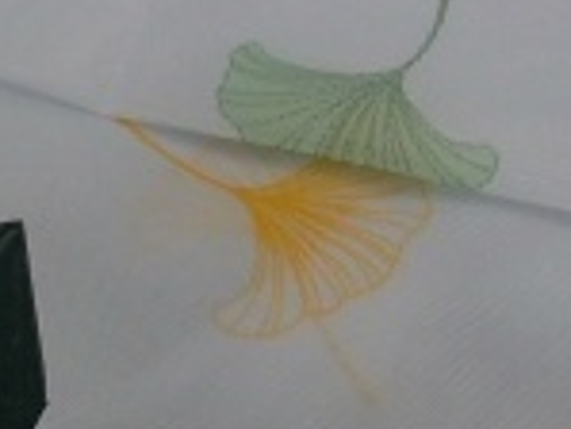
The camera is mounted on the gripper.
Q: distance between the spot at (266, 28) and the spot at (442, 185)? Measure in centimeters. Somewhere around 5.1cm.
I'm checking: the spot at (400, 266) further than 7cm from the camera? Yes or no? Yes
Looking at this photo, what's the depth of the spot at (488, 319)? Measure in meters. Looks like 0.140m.
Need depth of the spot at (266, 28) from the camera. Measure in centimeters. That's 17.7cm.
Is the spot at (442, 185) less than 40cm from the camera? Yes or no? Yes
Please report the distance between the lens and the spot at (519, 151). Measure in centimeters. 16.1cm from the camera.
